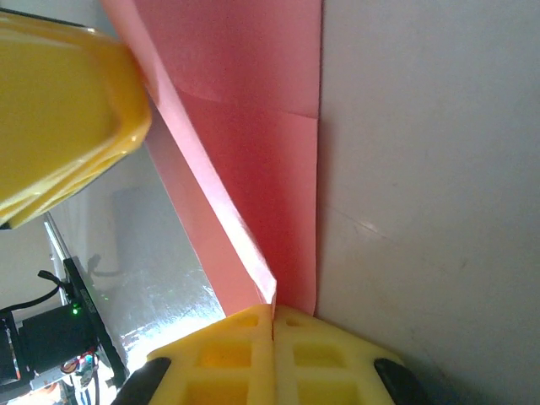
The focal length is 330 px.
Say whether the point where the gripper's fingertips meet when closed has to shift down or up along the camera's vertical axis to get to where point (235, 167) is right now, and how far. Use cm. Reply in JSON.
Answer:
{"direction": "up", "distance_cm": 4.3}

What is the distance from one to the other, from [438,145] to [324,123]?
2.3cm

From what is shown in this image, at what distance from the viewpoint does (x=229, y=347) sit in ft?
0.234

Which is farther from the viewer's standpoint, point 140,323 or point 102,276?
point 102,276

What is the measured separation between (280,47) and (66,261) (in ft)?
1.581

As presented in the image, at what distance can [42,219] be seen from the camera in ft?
1.995

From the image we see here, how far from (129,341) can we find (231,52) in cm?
27.1

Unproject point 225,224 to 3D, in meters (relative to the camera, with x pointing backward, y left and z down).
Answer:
(-0.102, 0.013, 0.007)

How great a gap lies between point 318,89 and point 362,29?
0.043ft

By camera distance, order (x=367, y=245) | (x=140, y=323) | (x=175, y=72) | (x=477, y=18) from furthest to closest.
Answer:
(x=140, y=323) → (x=175, y=72) → (x=367, y=245) → (x=477, y=18)

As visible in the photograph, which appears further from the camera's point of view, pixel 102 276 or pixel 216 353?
pixel 102 276

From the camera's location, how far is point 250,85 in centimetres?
7.7

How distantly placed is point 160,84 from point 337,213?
6.4 centimetres

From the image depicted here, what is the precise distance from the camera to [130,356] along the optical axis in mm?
288

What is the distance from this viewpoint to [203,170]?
99mm

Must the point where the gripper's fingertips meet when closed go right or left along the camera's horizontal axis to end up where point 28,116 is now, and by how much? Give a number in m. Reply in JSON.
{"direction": "left", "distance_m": 0.046}

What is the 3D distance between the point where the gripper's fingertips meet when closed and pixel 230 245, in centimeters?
2.7

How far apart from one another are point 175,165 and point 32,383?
36.4 centimetres

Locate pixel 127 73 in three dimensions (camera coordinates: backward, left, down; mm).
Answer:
(-91, 39, -36)

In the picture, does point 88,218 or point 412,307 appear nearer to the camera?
point 412,307

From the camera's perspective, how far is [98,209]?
249 millimetres

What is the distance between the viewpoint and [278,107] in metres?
0.073

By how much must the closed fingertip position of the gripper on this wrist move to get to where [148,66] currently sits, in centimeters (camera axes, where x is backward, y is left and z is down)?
(-0.2, 3.6, -7.3)

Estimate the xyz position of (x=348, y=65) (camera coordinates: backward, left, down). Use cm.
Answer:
(-6.2, -1.5, -2.6)

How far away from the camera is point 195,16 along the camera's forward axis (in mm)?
80

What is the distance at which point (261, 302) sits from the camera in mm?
102

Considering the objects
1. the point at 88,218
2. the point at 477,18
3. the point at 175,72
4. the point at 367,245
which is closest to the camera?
the point at 477,18
